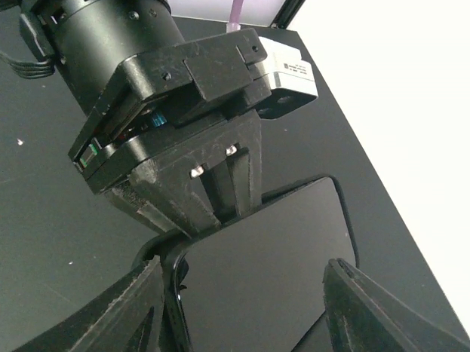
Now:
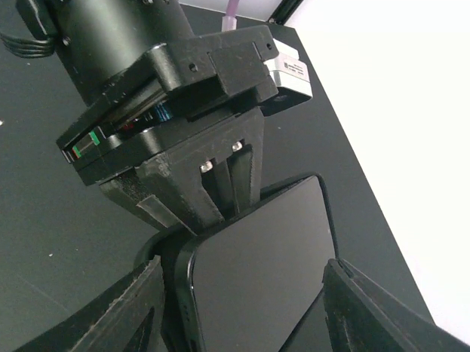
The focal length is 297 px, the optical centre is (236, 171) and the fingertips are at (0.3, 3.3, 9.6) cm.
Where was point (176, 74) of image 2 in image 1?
[147, 84]
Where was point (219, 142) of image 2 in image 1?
[210, 146]
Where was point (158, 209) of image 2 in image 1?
[156, 214]
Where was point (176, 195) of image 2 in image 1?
[165, 201]
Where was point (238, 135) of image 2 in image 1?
[231, 139]
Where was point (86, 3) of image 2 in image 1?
[77, 24]
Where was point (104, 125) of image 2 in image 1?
[101, 136]
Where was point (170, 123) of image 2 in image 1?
[156, 131]
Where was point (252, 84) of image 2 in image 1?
[234, 88]
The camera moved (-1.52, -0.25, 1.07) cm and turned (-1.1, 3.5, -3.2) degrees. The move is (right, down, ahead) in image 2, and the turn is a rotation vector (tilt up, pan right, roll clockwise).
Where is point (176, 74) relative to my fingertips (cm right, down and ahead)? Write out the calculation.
In image 1: (147, 84)
Lens distortion: small
With the camera's turn undone = (147, 84) rotated by (1.1, -3.5, 3.2) degrees = (132, 70)
Disparity in x = 132 - 176 = -44 px
Pixels from centre = 132 - 236 = -104 px
Depth = (focal length * move right - pixels from centre * move ahead) / disparity = (297 * (-1.52) - (-104) * 1.07) / (-44) = (-451.44 - (-111.28)) / (-44) = -340.16 / (-44) = 7.7 cm
Right of the camera = (x - centre x) * depth / focal length = (176 - 236) * 7.7 / 297 = -1.6 cm
Down from the camera = (y - centre y) * depth / focal length = (74 - 171) * 7.7 / 297 = -2.5 cm
Offset = (right, down, depth) - fingertips = (-1.6, -2.5, 7.7) - (0.3, 3.3, 9.6) = (-1.9, -5.8, -1.9) cm
Between the fingers? no
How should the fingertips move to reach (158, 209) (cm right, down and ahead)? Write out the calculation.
In image 1: (156, 214)
Lens distortion: small
With the camera's turn undone = (156, 214) rotated by (1.1, -3.5, 3.2) degrees = (134, 204)
Disparity in x = 134 - 158 = -24 px
Pixels from centre = 134 - 236 = -102 px
Depth = (focal length * move right - pixels from centre * move ahead) / disparity = (297 * (-1.52) - (-102) * 1.07) / (-24) = (-451.44 - (-109.14)) / (-24) = -342.3 / (-24) = 14.3 cm
Right of the camera = (x - centre x) * depth / focal length = (158 - 236) * 14.3 / 297 = -3.8 cm
Down from the camera = (y - centre y) * depth / focal length = (209 - 171) * 14.3 / 297 = 1.8 cm
Offset = (right, down, depth) - fingertips = (-3.8, 1.8, 14.3) - (0.3, 3.3, 9.6) = (-4.1, -1.5, 4.7) cm
Between the fingers? no
